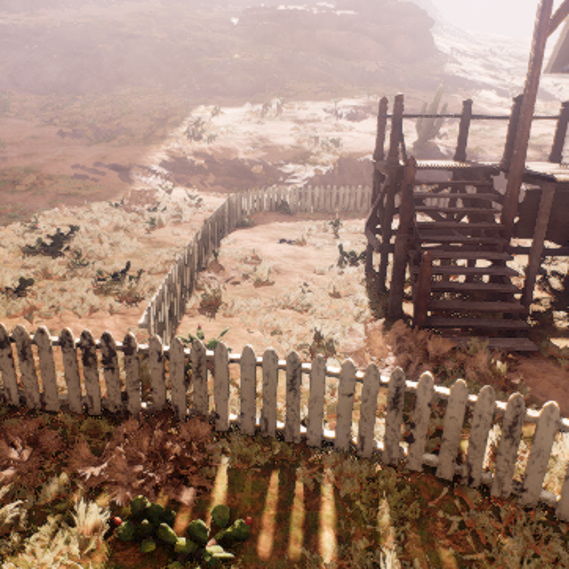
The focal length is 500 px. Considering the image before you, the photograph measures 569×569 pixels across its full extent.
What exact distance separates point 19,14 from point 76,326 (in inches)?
2123

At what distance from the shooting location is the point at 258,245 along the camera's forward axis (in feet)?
45.1

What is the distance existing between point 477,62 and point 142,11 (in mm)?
33360

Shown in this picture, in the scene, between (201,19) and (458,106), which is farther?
(201,19)

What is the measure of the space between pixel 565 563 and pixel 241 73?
3955cm

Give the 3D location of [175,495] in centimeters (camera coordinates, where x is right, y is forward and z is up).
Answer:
(-95, 422, -184)

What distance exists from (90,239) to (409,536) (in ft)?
39.4

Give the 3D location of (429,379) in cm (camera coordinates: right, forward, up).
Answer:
(129, 453, -86)

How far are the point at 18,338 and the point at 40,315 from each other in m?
3.02

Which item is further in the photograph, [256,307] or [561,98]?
[561,98]

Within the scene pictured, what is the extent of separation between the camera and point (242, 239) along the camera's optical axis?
1445cm

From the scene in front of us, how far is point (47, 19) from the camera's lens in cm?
4708

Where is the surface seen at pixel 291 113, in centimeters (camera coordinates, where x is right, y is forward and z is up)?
(34, 3099, 1022)

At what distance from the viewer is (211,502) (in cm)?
439

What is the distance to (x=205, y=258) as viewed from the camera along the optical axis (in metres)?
11.2

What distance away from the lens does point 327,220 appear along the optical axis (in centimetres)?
1764

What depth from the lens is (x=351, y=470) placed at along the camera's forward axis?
189 inches

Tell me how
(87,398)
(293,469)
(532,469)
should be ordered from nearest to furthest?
(532,469), (293,469), (87,398)

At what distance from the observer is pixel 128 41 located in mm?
42881

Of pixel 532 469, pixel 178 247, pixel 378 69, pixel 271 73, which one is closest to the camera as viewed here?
pixel 532 469

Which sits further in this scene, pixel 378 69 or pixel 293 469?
pixel 378 69

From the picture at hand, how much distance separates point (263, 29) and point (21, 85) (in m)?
20.2

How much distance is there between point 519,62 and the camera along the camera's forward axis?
2100 inches
